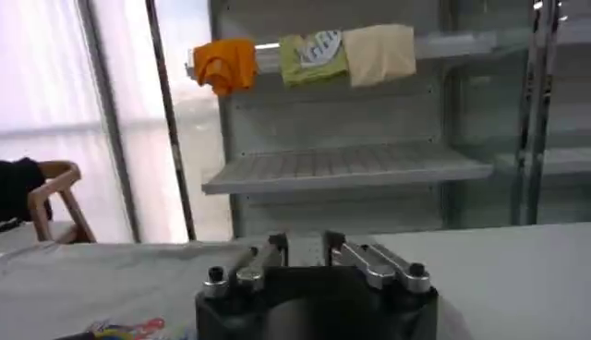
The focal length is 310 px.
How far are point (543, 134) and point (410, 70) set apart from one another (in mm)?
384

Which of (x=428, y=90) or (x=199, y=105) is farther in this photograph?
(x=199, y=105)

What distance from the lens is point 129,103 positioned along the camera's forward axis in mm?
1597

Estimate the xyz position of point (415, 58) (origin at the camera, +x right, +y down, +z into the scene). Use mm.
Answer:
(333, -336, 873)

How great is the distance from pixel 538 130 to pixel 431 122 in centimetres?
48.9

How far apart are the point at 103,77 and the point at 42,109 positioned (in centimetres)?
43.2

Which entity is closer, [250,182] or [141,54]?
[250,182]

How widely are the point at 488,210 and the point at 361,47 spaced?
69.6 cm

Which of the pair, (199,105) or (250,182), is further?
(199,105)

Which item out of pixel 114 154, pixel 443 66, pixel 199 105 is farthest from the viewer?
pixel 114 154

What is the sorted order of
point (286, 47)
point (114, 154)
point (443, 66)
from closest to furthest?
1. point (286, 47)
2. point (443, 66)
3. point (114, 154)

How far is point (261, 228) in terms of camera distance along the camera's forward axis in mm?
1393

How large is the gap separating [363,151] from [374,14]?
551 millimetres

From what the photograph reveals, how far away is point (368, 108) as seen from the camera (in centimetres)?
126.6

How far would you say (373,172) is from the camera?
953 mm

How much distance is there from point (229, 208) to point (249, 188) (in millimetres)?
580

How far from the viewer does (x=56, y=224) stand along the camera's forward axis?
1499 millimetres

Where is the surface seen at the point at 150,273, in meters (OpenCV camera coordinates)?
(-0.186, 0.121, 0.379)

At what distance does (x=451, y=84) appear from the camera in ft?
3.93

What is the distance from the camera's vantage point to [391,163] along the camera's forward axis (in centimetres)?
102.4

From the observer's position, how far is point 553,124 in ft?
3.93

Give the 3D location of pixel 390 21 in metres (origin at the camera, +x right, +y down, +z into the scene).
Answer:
(0.364, -0.616, 1.215)

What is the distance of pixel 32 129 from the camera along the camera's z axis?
168.7 cm
